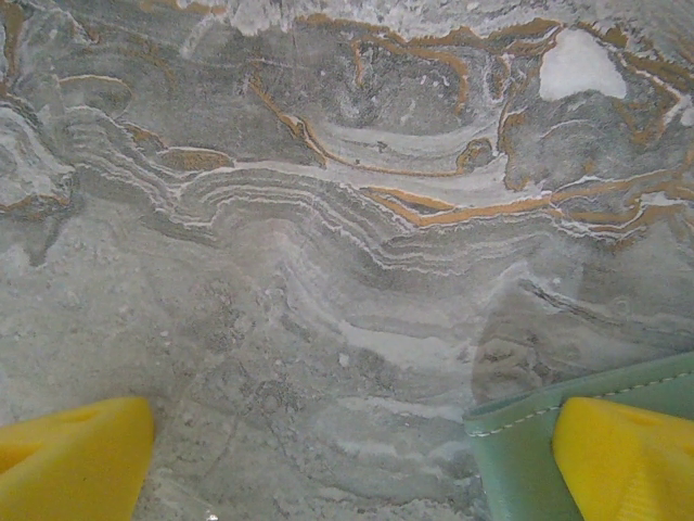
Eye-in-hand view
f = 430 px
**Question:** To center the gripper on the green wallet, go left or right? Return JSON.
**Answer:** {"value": "right"}

